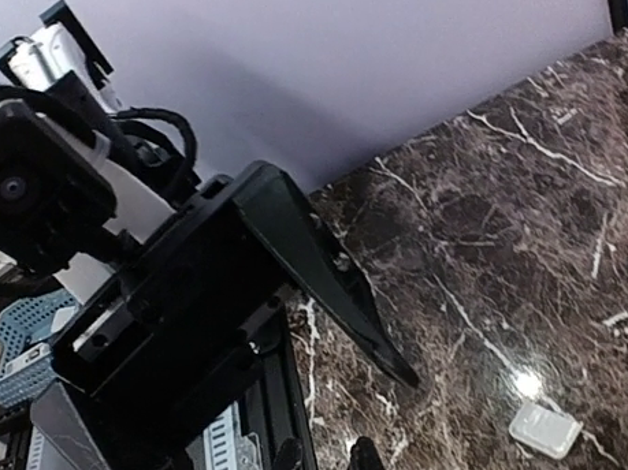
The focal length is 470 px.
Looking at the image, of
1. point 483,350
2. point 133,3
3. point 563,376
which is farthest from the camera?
point 133,3

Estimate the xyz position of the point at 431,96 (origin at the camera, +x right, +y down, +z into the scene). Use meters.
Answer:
(0.186, -0.220, 0.705)

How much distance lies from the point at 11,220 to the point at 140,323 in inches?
2.46

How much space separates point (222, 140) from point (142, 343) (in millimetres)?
554

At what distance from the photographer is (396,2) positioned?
2.002 feet

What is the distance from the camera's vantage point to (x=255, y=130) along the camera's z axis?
27.02 inches

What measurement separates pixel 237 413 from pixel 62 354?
372 millimetres

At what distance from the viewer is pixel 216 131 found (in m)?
0.676

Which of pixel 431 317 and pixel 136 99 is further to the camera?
pixel 136 99

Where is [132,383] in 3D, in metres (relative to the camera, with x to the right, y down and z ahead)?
(-0.072, 0.059, 0.171)

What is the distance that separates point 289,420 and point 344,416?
0.062 m

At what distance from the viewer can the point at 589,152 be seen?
50.5 cm

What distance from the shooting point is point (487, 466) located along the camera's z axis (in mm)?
339

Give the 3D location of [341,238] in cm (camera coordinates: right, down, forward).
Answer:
(3.6, 0.5, 62.1)

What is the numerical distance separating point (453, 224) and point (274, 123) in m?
0.309

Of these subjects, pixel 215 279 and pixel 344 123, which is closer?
pixel 215 279

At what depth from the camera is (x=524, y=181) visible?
0.531 meters

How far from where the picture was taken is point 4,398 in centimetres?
67.3

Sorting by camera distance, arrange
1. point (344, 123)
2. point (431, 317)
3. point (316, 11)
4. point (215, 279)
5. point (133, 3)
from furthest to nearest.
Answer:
point (344, 123) > point (316, 11) > point (133, 3) > point (431, 317) > point (215, 279)

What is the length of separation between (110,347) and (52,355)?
0.079 feet

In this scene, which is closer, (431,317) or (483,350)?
(483,350)

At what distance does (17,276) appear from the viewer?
3.734 feet

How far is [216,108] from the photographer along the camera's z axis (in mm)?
656
